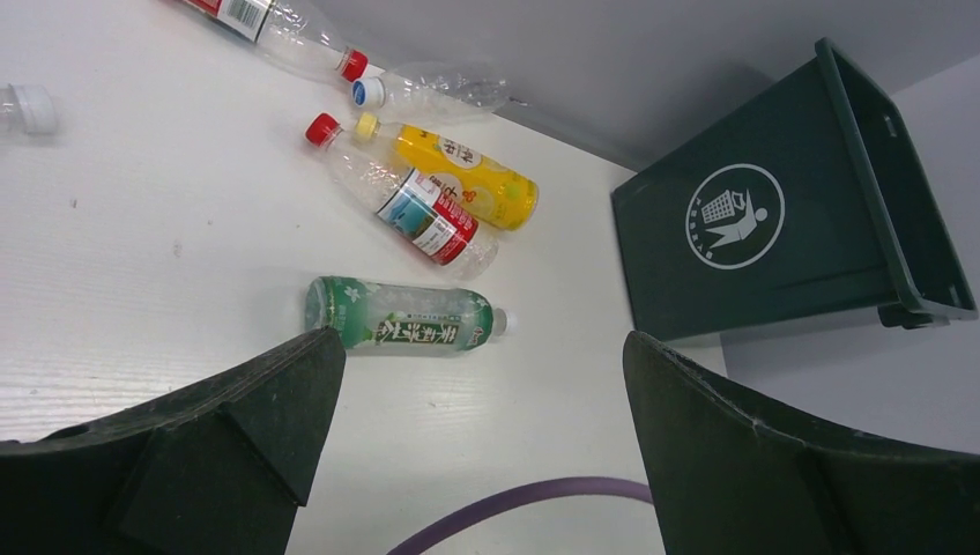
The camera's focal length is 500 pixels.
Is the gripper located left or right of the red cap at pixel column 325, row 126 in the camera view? right
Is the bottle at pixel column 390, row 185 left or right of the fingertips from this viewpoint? left
